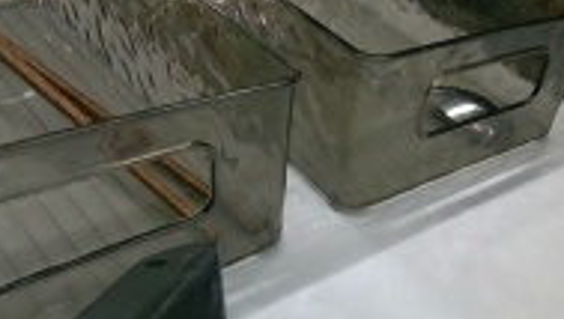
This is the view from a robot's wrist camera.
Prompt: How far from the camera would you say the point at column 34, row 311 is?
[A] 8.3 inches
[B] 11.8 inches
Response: A

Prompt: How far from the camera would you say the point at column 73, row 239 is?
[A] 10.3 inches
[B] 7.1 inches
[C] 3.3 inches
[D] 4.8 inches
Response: A

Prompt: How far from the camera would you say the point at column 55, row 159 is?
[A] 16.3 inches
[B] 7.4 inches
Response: B

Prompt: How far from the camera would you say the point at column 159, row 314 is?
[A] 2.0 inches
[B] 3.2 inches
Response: B

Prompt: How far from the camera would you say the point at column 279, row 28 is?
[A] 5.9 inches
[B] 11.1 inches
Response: B

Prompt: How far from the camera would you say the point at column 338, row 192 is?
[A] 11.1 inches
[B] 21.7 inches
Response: A

